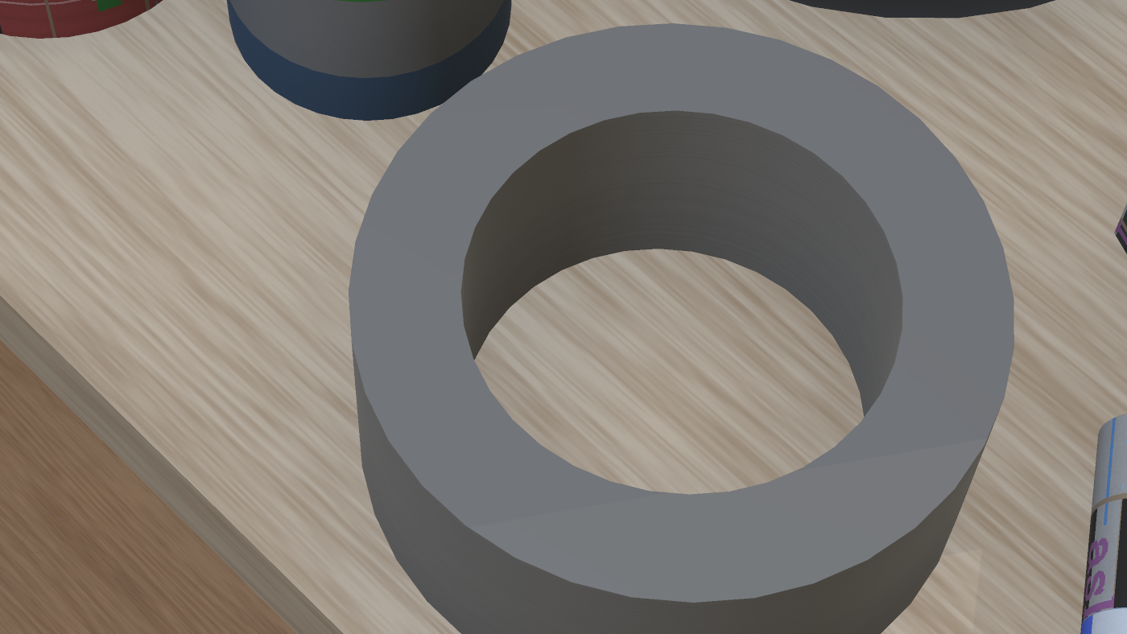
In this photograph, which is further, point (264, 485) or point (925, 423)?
point (264, 485)

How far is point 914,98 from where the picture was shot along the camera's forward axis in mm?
516

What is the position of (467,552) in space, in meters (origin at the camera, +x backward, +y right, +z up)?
(-0.422, -0.016, -0.039)

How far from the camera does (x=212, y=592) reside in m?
1.280

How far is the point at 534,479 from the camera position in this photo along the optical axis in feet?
1.369

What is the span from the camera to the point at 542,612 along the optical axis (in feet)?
1.392

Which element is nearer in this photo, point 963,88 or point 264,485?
point 264,485

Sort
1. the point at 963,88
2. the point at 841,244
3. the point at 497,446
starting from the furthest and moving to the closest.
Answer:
the point at 963,88
the point at 841,244
the point at 497,446

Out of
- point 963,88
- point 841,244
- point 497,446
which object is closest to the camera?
point 497,446

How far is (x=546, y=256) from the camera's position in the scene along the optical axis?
0.484m

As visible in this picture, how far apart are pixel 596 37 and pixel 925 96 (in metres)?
0.087

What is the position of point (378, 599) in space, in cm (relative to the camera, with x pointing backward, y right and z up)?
(-45.8, -3.3, -5.1)

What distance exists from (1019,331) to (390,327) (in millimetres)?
131

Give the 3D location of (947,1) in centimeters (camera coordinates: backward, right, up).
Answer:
(-50.2, 7.6, 6.3)

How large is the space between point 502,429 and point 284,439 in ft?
0.218

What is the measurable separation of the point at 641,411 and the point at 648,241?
0.036m

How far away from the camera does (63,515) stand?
51.10 inches

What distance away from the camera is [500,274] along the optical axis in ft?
1.549

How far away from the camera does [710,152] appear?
0.465 meters

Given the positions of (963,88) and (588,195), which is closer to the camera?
(588,195)

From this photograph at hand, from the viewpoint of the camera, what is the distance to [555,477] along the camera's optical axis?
418mm

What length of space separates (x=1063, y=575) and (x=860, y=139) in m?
0.089

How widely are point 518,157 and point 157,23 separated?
10.8cm
